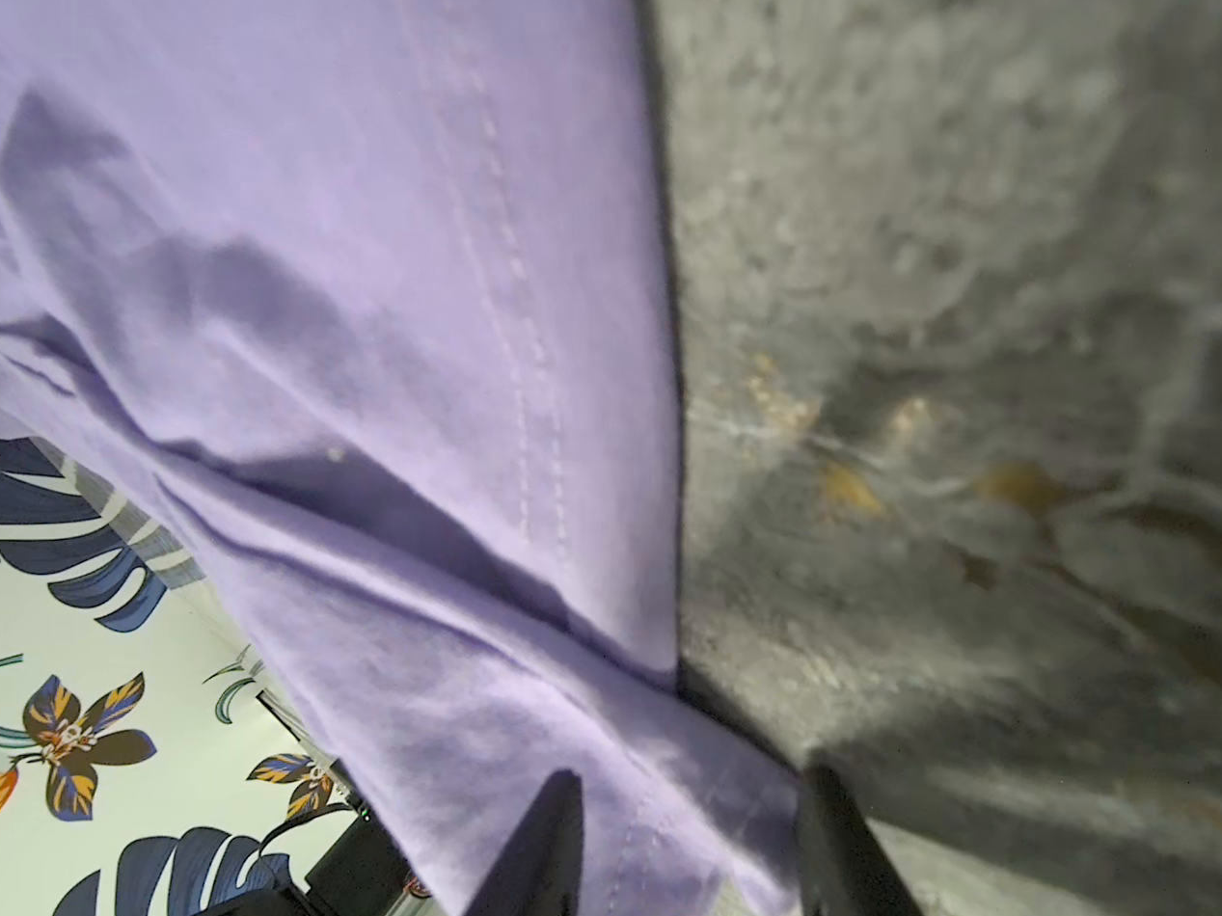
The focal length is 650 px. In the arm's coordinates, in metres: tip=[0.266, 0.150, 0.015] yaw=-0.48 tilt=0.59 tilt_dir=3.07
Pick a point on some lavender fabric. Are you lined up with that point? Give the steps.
Lavender fabric: at (228, 141)
Spot straight below the gripper: (713, 788)
Gap right in the picture ≈ -0.060 m
Gap up in the picture ≈ 0.078 m
Picture right, in the arm's axes = (cos(yaw), sin(yaw)) = (cos(-0.48), sin(-0.48)) = (0.887, -0.462)
Picture up, in the arm's axes = (-sin(yaw), cos(yaw)) = (0.462, 0.887)
Move = gap right · picture right + gap up · picture up = -0.060 · (0.887, -0.462) + 0.078 · (0.462, 0.887) = (-0.017, 0.097) m
New position = tip + move = (0.266, 0.150) + (-0.017, 0.097) = (0.249, 0.247) m
Distance to move = √((-0.017)² + 0.097²) = 0.098 m
Lined up (within 0.02 m)? 0.098 ≥ 0.02, so no
